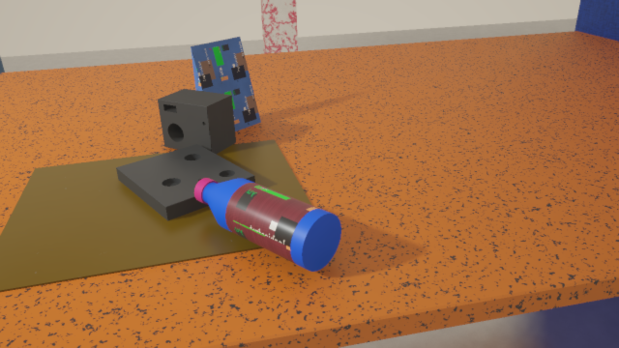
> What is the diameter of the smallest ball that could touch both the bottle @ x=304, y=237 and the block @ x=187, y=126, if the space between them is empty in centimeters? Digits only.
16.6
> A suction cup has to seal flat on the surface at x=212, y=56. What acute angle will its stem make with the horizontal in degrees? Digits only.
15
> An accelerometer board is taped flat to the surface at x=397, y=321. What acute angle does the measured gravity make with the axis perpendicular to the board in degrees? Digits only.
89
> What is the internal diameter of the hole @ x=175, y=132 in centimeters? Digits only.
3.1
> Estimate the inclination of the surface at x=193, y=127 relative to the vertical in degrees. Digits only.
0
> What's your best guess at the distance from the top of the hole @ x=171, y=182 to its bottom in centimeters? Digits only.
0.7
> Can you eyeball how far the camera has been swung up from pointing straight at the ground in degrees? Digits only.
65
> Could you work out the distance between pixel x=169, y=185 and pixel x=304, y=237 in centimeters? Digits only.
26.5
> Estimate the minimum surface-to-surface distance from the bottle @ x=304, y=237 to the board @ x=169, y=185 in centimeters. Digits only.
1.1
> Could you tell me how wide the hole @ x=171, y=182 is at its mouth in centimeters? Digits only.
2.4
